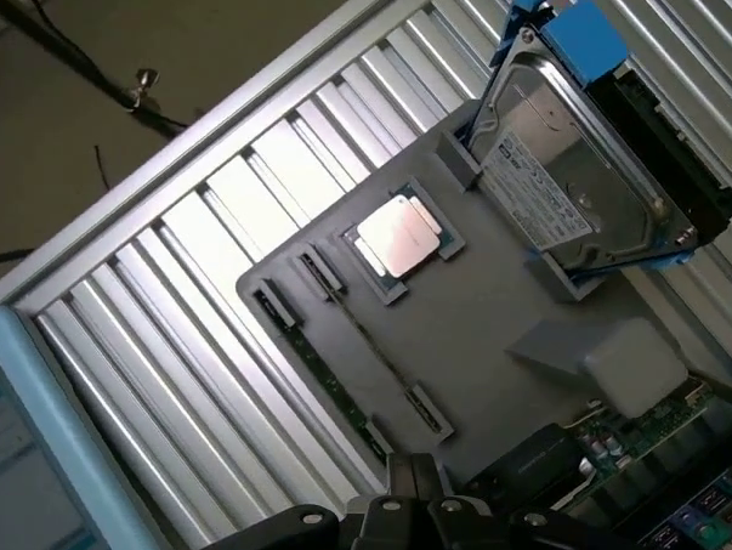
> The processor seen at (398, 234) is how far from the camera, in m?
Approx. 0.301 metres
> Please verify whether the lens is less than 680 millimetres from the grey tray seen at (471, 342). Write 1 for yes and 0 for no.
1
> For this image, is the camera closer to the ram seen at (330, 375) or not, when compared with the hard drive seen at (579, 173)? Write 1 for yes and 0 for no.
0
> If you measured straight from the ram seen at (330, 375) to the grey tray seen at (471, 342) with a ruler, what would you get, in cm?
Approx. 9.3 centimetres
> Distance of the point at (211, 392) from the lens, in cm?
Approx. 32.1 centimetres
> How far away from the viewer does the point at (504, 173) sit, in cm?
Approx. 25.7 centimetres
